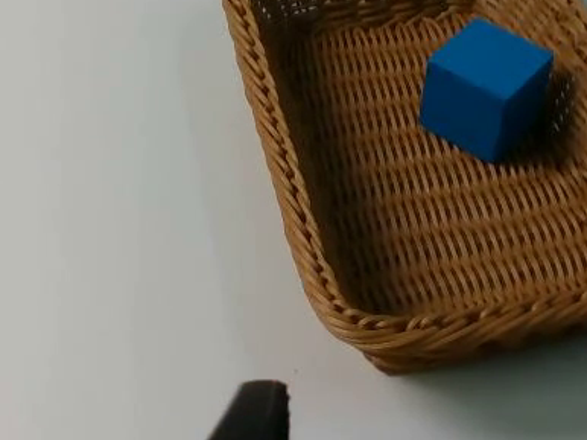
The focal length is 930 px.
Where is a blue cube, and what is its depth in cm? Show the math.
Position in the image: (485, 84)
Opposite edges: (455, 144), (510, 34)
Apparent size = √((510 − 455)² + (144 − 34)²) = 123 px
Physical size ≈ 6.8 cm
Depth = focal length × physical size / apparent size = 930 × 6.8 / 123 = 51.4 cm
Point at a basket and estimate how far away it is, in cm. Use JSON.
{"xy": [438, 258], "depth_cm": 48.3}
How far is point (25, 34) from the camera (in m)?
0.606
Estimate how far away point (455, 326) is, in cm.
39.5
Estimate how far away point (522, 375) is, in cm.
45.0
